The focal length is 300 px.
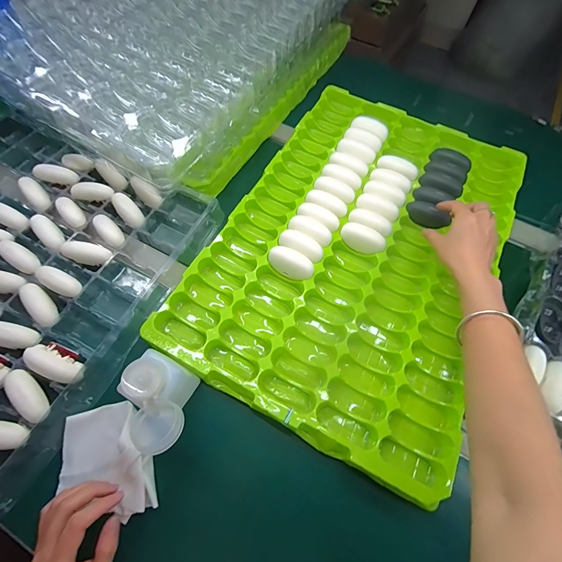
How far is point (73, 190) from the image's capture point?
45.9 centimetres

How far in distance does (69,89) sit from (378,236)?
0.48 meters

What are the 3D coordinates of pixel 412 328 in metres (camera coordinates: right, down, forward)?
(0.173, 0.062, 0.392)

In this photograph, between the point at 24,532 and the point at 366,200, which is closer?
the point at 24,532

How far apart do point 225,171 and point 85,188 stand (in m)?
0.21

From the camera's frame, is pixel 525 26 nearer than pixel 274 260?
No

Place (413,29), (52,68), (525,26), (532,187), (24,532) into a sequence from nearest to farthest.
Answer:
(24,532), (52,68), (532,187), (413,29), (525,26)

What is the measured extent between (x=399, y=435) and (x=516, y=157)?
0.52 meters

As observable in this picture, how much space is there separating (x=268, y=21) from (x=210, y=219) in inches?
13.92

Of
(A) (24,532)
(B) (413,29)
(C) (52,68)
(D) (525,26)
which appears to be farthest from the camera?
(D) (525,26)

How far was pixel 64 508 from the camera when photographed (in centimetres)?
27.1

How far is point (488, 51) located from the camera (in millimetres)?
1877

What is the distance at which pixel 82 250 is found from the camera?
1.312 feet

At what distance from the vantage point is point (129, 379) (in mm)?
272

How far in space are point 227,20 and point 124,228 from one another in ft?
1.31

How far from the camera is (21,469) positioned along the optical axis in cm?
31.5

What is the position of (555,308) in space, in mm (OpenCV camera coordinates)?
(361, 36, 392)

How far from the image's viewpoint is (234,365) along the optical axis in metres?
0.38

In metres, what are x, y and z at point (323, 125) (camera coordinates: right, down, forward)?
(0.079, -0.292, 0.559)

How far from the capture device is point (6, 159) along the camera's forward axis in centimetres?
48.6

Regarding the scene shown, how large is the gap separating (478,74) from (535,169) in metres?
2.01

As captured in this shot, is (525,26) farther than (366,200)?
Yes

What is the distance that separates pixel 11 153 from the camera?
48.5 cm
